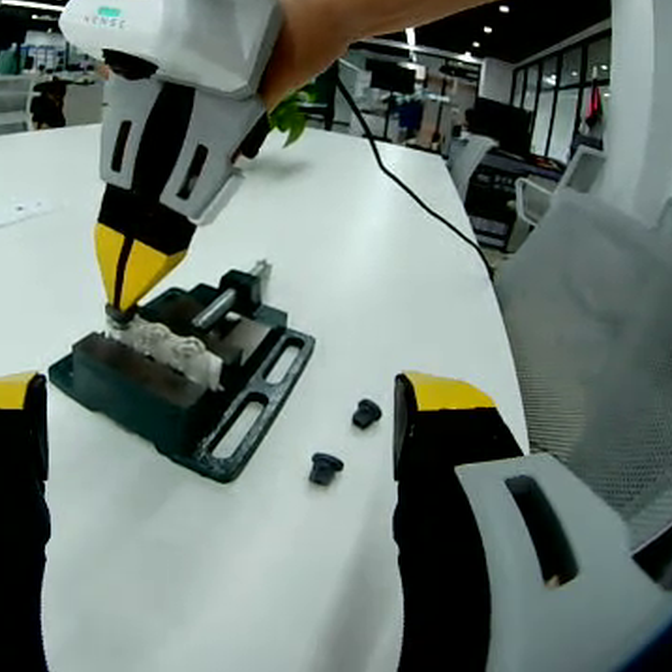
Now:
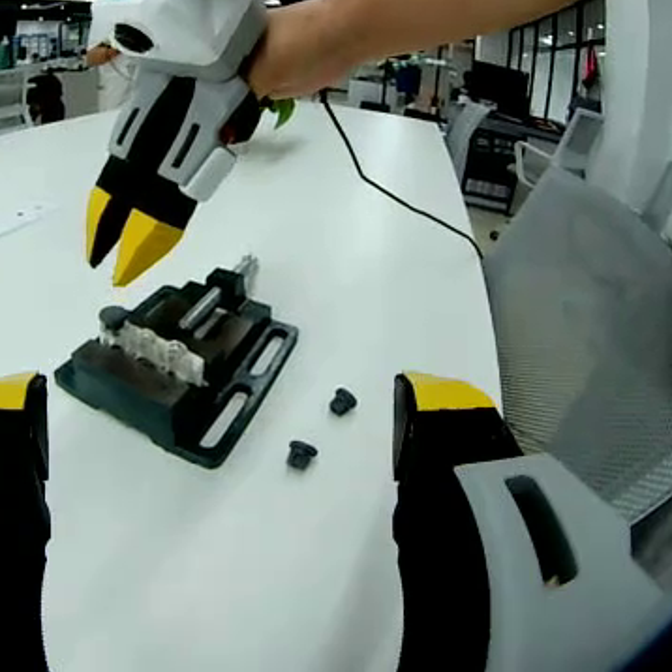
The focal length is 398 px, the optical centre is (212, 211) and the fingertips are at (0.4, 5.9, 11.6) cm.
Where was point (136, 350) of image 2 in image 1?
[146, 345]
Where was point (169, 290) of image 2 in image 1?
[177, 292]
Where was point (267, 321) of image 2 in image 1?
[282, 329]
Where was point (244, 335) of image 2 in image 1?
[261, 340]
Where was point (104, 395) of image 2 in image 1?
[107, 395]
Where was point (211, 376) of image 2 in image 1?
[227, 380]
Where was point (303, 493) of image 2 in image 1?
[325, 507]
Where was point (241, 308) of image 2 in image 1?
[256, 313]
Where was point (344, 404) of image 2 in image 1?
[368, 416]
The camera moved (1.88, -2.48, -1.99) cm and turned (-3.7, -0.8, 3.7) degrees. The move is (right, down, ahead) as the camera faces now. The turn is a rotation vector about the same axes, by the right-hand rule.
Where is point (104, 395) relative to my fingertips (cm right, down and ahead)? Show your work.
Match in image 1: (107, 395)
Lens distortion: too large to triangulate
Depth by eye ~ 22.3 cm
Right of the camera ~ -6.8 cm
Down from the camera ~ 11.5 cm
From the fingertips = (right, down, depth) - fingertips = (-6.8, 11.5, 22.3) - (0.4, 5.9, 11.6) = (-7.2, 5.6, 10.7) cm
If I closed now, would that point be between the fingertips? no
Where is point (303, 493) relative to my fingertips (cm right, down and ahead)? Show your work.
Match in image 1: (325, 507)
Lens distortion: too large to triangulate
Depth by eye ~ 18.6 cm
Right of the camera ~ 5.3 cm
Down from the camera ~ 16.6 cm
From the fingertips = (right, down, depth) - fingertips = (5.3, 16.6, 18.6) - (0.4, 5.9, 11.6) = (4.9, 10.7, 7.0) cm
If I closed now, would that point be between the fingertips? no
